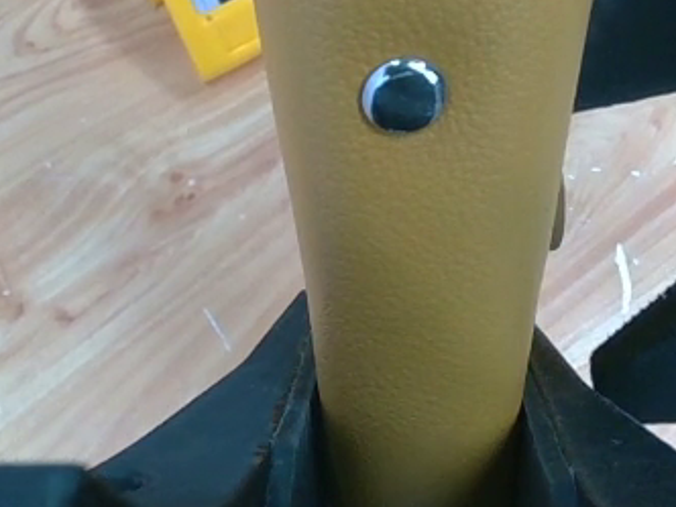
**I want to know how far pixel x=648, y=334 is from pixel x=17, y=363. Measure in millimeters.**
Around 344 mm.

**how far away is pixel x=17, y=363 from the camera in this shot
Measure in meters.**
Roughly 0.394 m from the viewpoint.

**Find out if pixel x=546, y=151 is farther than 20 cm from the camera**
No.

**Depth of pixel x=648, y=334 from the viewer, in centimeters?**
Somewhere near 9.8 cm.

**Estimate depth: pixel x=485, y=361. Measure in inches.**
Close to 3.3 in.

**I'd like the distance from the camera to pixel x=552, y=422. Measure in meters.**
That's 0.093 m.

